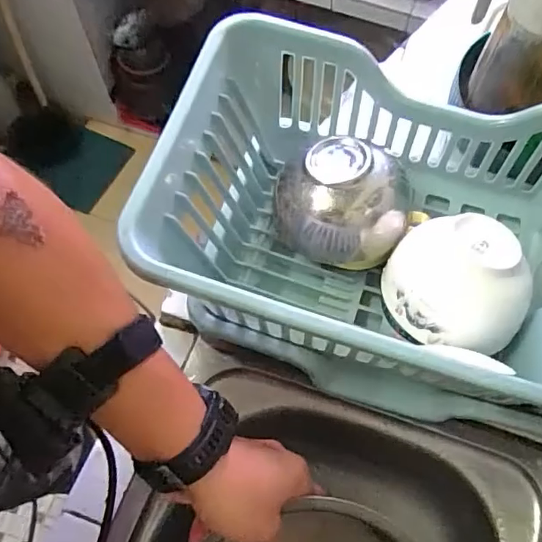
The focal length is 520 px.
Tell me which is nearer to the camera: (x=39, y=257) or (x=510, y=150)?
(x=39, y=257)

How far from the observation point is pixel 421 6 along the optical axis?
952 millimetres

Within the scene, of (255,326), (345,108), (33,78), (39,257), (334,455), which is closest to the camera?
(39,257)

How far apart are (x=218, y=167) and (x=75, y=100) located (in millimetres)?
1221

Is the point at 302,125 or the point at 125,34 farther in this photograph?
the point at 125,34

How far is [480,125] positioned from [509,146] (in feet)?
0.13

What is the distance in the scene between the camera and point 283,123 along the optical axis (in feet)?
1.83

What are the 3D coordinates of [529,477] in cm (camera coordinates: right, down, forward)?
(25.3, 20.3, 47.3)

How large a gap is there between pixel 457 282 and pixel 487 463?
20.6cm

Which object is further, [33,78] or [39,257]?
[33,78]

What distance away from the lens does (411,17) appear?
0.96 meters

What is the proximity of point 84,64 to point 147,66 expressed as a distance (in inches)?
6.53

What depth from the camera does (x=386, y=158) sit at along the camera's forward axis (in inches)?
19.19

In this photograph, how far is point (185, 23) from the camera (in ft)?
4.63

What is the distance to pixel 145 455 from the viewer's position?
328 mm

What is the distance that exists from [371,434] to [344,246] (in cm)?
23.2

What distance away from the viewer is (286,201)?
1.615 feet

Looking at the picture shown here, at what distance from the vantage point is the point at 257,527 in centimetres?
33.0

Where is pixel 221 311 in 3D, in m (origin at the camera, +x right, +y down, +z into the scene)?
(-0.043, 0.037, 0.469)

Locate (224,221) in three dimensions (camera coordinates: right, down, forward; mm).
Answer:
(-41, -46, 496)

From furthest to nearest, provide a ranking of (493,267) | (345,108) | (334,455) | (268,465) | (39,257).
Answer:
(345,108)
(334,455)
(493,267)
(268,465)
(39,257)

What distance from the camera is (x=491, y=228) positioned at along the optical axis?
1.412 ft
